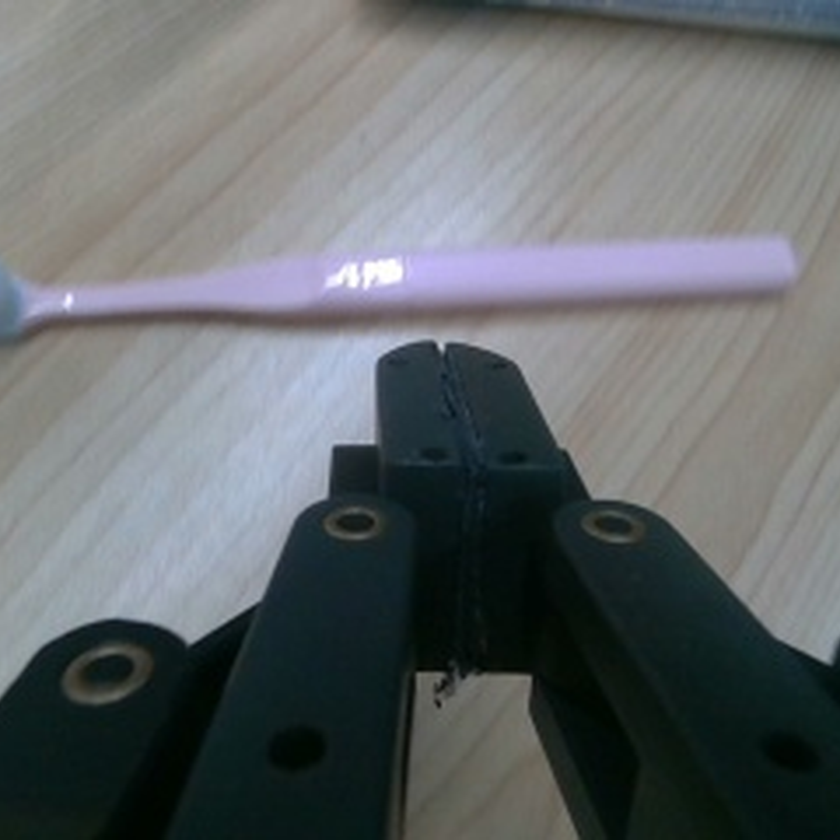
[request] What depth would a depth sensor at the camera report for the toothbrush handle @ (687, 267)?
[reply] The camera's distance to the toothbrush handle @ (687, 267) comes out to 16.2 cm.
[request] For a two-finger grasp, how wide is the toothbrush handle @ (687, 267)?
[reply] A grasp on the toothbrush handle @ (687, 267) requires a jaw opening of about 1.2 cm.
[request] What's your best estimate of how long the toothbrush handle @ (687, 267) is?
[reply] The maximum extent of the toothbrush handle @ (687, 267) is roughly 10.3 cm.
